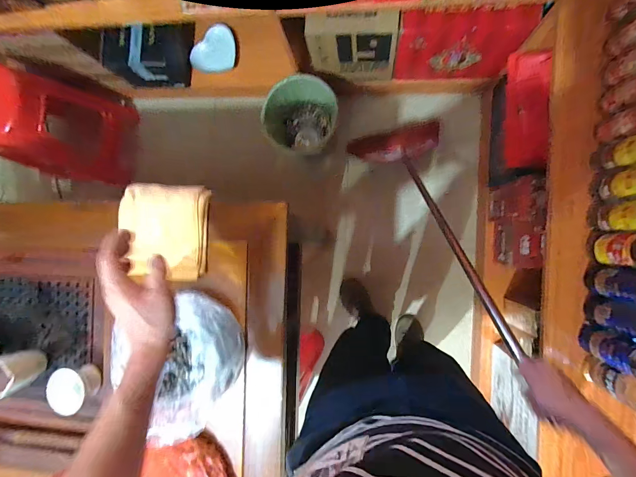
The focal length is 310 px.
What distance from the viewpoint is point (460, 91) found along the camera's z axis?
1210 mm

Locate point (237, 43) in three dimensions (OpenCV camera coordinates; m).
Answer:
(-0.340, -0.818, 1.318)

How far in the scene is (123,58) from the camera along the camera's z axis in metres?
1.250

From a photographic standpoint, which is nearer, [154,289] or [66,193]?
[154,289]

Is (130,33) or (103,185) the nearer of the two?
(130,33)

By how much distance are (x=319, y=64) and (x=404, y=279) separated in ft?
2.893

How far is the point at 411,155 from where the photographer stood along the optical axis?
1159 millimetres

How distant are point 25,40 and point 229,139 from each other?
77.6 cm

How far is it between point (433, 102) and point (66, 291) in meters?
1.326

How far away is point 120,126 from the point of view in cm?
141.2

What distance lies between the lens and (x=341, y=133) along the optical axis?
128.4cm

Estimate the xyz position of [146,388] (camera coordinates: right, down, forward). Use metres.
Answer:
(-0.188, 0.165, 0.344)

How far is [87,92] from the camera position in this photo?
1281mm

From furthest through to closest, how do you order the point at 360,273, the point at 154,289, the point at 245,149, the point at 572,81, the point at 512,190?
the point at 245,149 > the point at 360,273 > the point at 512,190 > the point at 572,81 > the point at 154,289

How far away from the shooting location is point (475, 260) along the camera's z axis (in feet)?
4.077

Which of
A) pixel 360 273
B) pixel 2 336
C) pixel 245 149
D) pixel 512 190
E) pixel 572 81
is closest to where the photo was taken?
pixel 2 336

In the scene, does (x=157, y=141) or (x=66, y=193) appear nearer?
(x=157, y=141)

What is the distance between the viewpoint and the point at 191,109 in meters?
1.430

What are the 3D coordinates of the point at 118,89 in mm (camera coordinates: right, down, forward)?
(-848, -634, 1333)

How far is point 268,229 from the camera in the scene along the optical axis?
0.552 metres

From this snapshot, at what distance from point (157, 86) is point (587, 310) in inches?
64.67

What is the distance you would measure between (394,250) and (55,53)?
58.80 inches

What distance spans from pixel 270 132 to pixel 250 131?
0.400 metres
